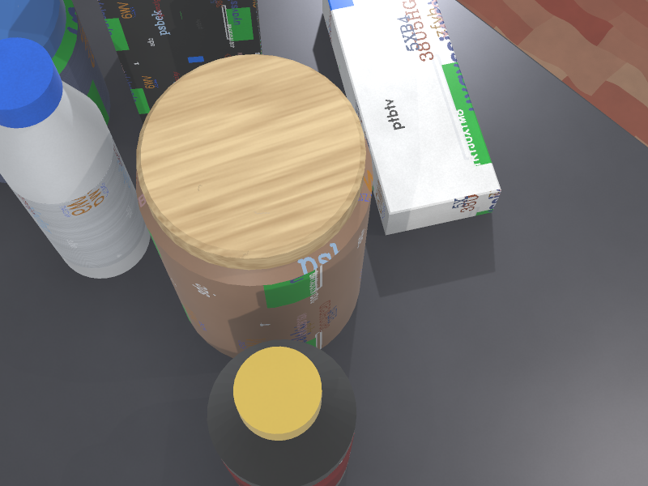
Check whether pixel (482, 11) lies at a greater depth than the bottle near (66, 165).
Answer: yep
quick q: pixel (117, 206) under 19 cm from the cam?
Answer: nope
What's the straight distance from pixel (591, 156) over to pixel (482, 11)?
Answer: 83 cm
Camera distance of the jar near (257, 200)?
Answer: 31 cm
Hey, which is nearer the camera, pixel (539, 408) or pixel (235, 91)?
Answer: pixel (235, 91)
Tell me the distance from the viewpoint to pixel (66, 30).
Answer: 41 cm
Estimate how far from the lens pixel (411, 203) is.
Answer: 44 cm
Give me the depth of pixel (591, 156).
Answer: 48 cm
